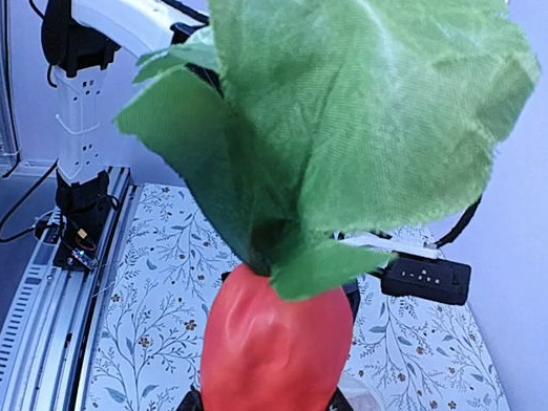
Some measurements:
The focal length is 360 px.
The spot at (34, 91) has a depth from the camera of 62.8 cm.
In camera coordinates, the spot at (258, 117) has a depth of 6.9 cm.
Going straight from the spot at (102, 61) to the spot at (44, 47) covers 7.7 cm.
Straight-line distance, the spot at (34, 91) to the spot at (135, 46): 55.2 cm.
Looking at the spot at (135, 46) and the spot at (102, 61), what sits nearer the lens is the spot at (135, 46).
